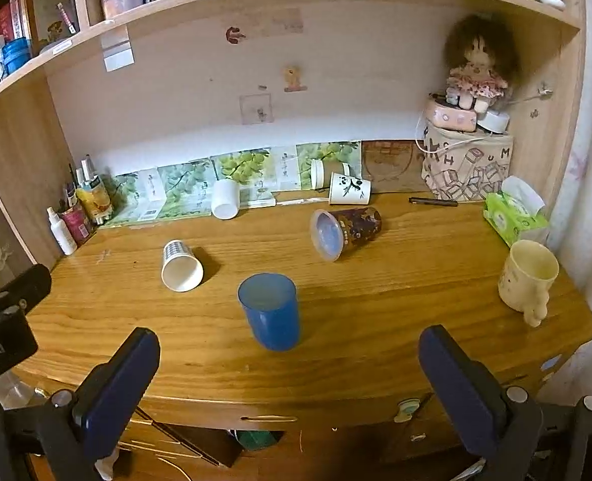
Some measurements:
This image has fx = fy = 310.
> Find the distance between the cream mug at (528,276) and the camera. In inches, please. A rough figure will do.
14in
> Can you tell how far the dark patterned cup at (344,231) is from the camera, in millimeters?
497mm
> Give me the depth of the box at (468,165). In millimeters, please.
578mm
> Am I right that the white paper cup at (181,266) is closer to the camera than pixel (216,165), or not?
yes
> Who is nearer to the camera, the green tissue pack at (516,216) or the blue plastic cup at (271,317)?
the blue plastic cup
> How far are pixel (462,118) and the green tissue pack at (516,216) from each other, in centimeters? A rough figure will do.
23cm
